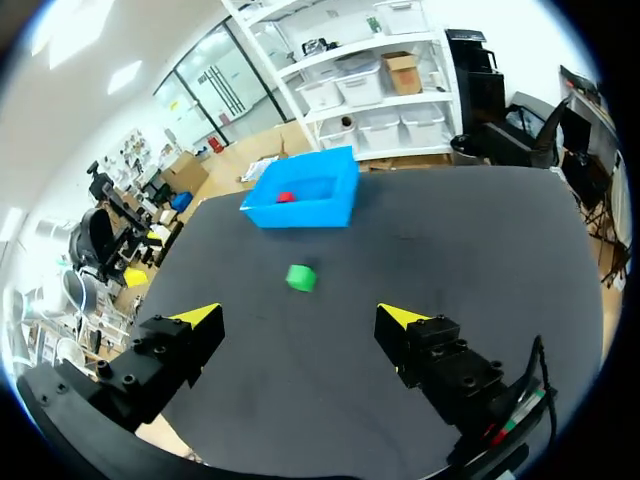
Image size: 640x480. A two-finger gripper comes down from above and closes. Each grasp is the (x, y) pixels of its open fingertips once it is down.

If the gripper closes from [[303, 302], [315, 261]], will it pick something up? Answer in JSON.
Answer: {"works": true}

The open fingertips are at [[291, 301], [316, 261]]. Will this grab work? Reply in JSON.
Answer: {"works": true}

